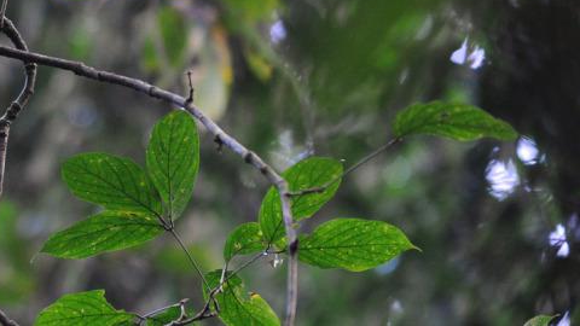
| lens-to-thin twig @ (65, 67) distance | 1.73 m |
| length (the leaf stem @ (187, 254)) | 0.08 m |
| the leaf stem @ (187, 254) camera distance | 1.73 m |
